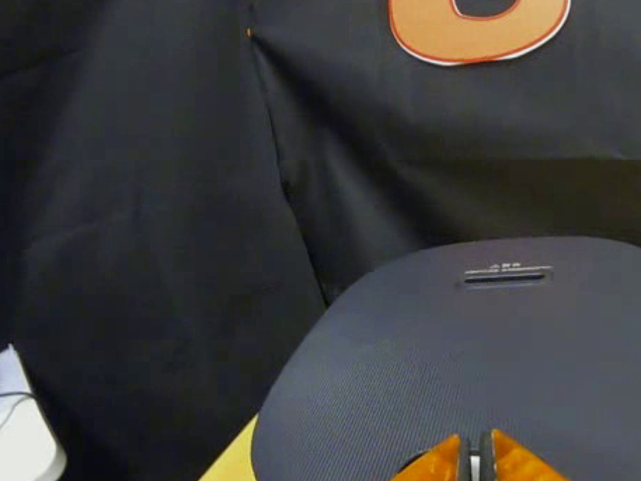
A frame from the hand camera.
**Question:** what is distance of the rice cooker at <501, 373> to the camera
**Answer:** From the lens, the rice cooker at <501, 373> is about 6.5 inches away.

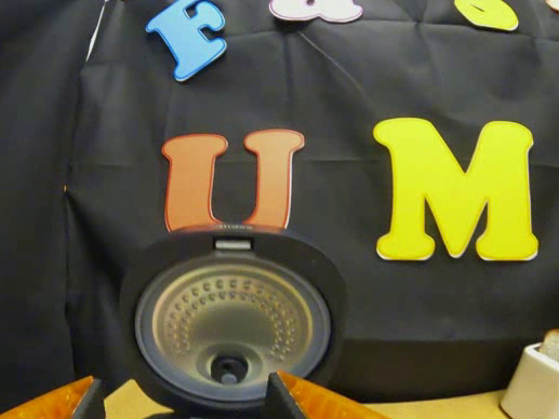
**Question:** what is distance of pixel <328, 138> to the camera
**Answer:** From the lens, pixel <328, 138> is about 26.4 inches away.

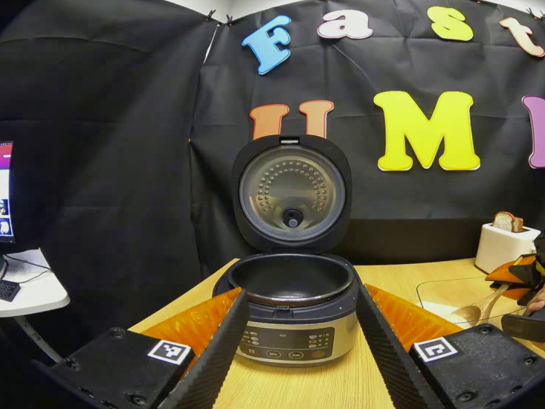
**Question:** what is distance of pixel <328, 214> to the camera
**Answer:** From the lens, pixel <328, 214> is about 17.3 inches away.

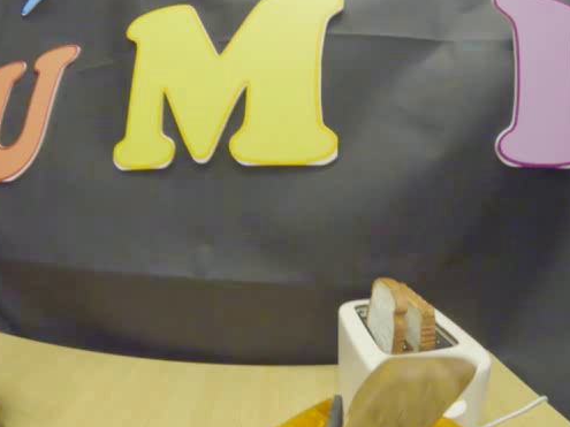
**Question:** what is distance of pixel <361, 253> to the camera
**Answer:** From the lens, pixel <361, 253> is about 19.6 inches away.

